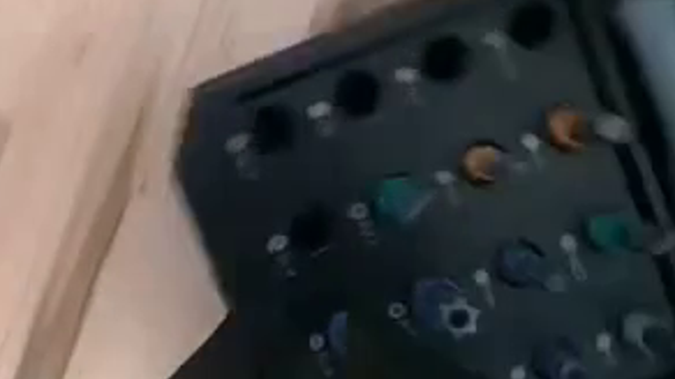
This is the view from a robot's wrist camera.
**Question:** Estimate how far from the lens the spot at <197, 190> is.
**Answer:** 11.8 cm

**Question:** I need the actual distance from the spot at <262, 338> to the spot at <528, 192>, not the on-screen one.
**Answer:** 4.8 cm

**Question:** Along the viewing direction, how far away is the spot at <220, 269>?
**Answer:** 11.8 cm

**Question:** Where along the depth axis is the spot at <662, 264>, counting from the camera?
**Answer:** 12.9 cm

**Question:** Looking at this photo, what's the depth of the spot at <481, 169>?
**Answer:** 12.3 cm

